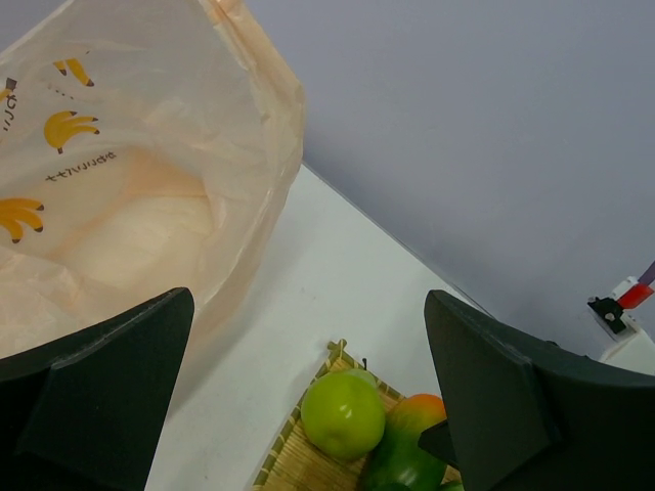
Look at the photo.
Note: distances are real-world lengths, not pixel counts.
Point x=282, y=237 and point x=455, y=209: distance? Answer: 24.9 centimeters
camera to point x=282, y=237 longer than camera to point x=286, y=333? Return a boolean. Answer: true
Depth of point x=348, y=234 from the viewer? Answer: 57.0 centimeters
